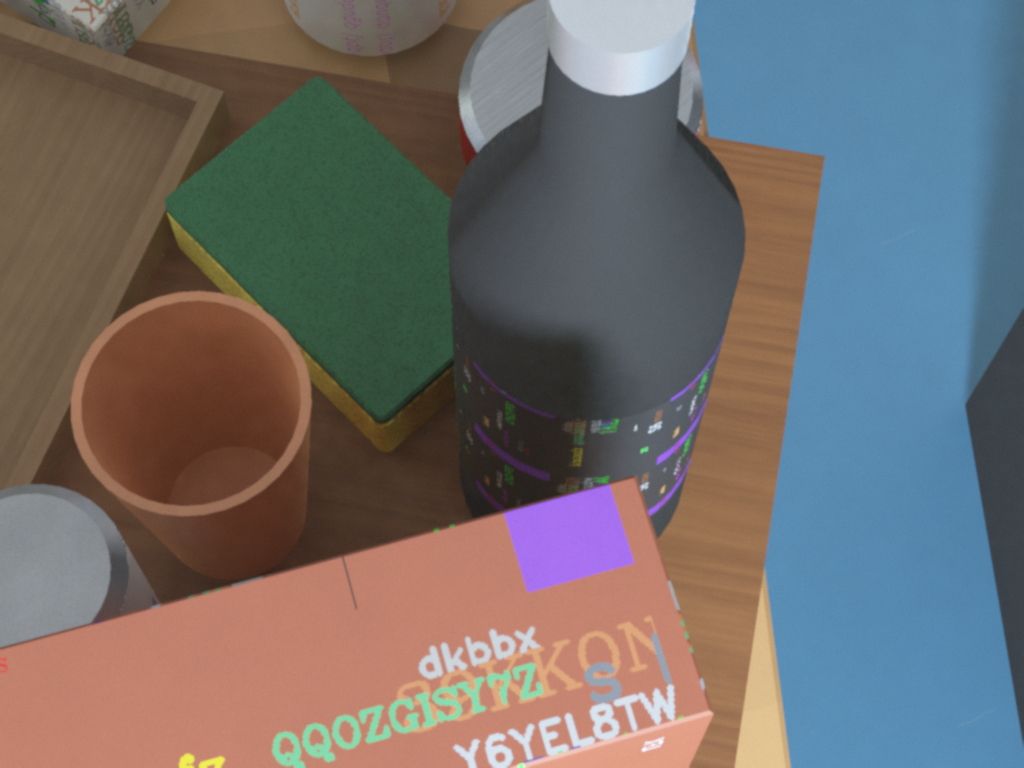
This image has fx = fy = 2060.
Which sits in front relative to the camera, the bottle at (592, 271) or the cup at (200, 428)?
A: the cup
B: the bottle
-> B
The sponge at (333, 255) — depth?
A: 69 cm
B: 101 cm
-> A
Length of the straight line joining the cup at (200, 428) and the sponge at (333, 255)?
A: 7 cm
B: 4 cm
-> A
How far is the spot at pixel (488, 58) located from the bottle at (592, 271)?
A: 24 cm
B: 14 cm
-> A
Measured from the camera, is the spot at pixel (679, 459) farther than the spot at pixel (22, 707)?
A: Yes
B: No
-> A
Is distance camera to the spot at pixel (488, 58) smaller than 53 cm?
A: No
B: Yes
-> A
Find the real distance, not the image one, between the spot at pixel (191, 492) and the spot at pixel (679, 459).
A: 17 cm
B: 36 cm
C: 74 cm
D: 8 cm
-> A
I'd like the distance from the camera to the spot at pixel (838, 101).
A: 75 cm
B: 164 cm
-> B
